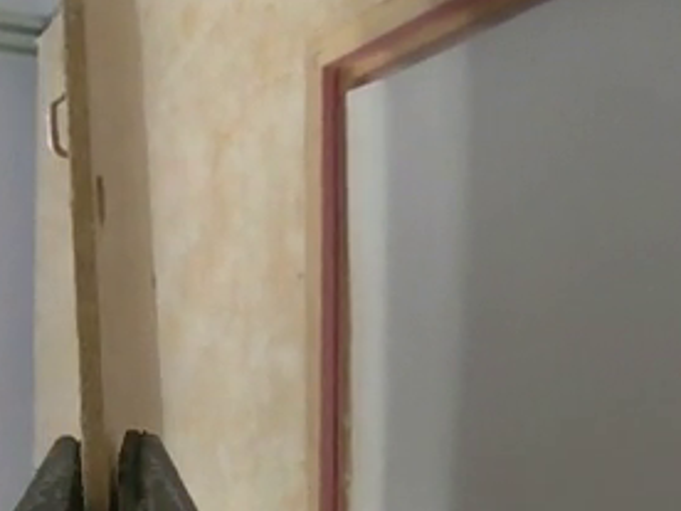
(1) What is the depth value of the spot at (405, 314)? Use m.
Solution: Roughly 0.460 meters.
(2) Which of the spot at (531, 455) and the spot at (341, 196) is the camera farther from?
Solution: It would be the spot at (341, 196).
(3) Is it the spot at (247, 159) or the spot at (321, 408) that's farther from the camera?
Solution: The spot at (247, 159) is more distant.
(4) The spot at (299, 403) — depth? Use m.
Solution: I'd say 0.528 meters.
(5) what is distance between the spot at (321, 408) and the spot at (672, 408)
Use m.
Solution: I get 0.182 meters.
